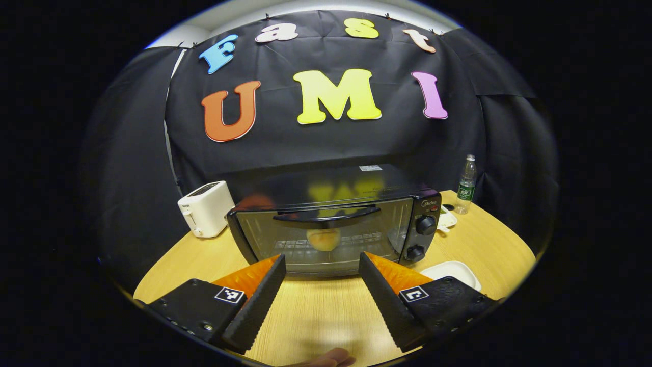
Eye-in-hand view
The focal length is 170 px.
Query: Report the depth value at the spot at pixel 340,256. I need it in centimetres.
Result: 24 cm
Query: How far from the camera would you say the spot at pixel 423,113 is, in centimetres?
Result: 53 cm
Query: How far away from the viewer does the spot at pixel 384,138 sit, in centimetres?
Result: 57 cm
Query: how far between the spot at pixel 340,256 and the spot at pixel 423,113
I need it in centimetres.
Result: 68 cm
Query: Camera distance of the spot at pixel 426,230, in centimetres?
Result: 20 cm
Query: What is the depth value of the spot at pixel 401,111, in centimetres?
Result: 53 cm
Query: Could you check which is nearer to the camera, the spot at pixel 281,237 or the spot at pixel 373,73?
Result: the spot at pixel 281,237
